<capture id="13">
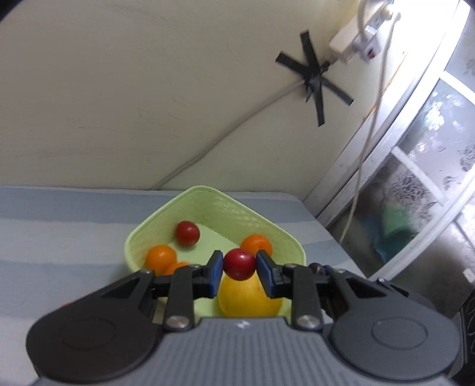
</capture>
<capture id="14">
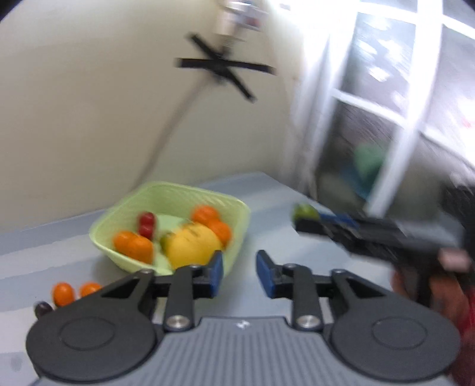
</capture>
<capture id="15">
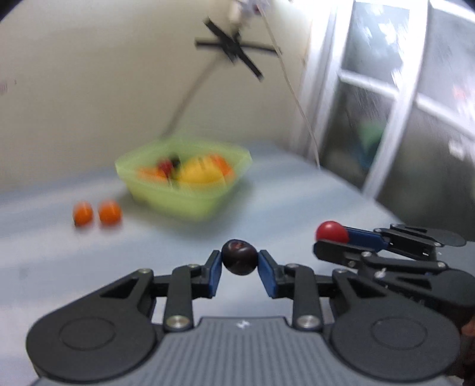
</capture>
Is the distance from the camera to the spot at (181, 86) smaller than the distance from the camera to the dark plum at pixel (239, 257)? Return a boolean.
false

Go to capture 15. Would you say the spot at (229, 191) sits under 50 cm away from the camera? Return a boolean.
true

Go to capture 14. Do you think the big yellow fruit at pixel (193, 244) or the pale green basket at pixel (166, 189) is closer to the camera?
the big yellow fruit

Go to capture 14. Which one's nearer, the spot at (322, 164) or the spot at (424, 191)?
the spot at (424, 191)

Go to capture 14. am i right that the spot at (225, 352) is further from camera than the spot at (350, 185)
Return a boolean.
false

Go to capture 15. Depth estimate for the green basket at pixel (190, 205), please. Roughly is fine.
26 cm

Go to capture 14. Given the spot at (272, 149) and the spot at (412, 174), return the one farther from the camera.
the spot at (272, 149)

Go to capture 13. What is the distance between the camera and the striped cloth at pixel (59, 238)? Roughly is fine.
17 cm

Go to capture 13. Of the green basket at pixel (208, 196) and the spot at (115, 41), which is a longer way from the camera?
the green basket at pixel (208, 196)

